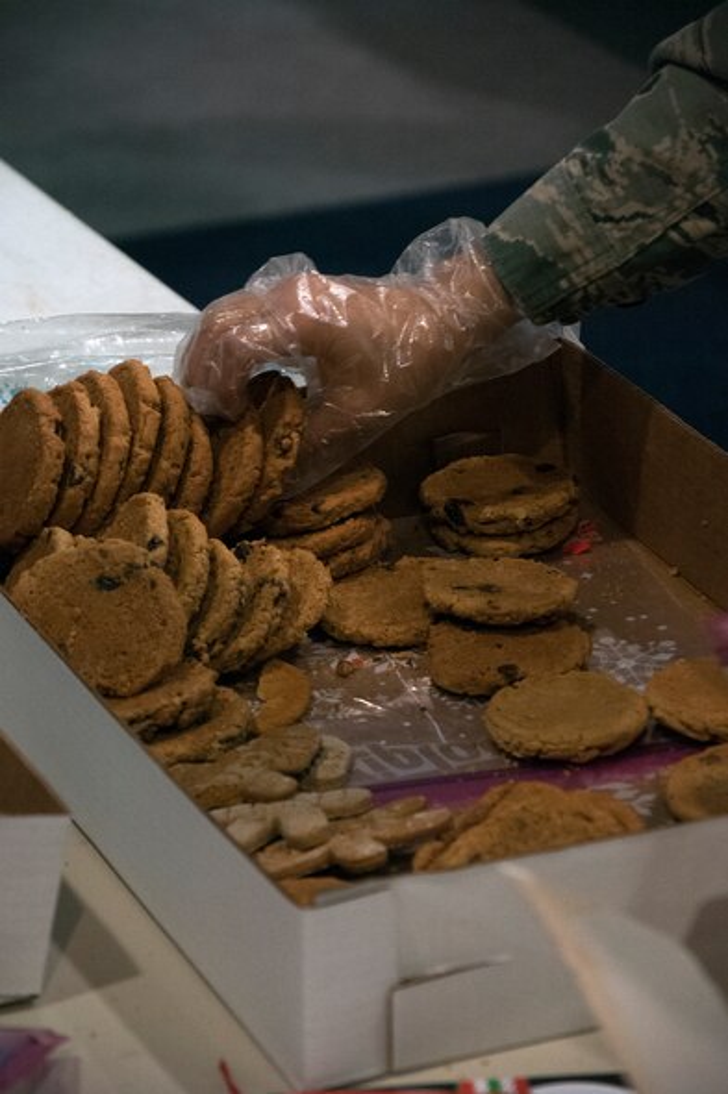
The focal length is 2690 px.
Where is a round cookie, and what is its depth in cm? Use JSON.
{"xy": [528, 824], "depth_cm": 105.8}
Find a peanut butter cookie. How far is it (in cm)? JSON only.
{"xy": [106, 613], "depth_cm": 117.5}
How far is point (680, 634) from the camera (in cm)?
131.3
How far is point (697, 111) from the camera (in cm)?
127.1
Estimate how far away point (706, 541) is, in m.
1.339
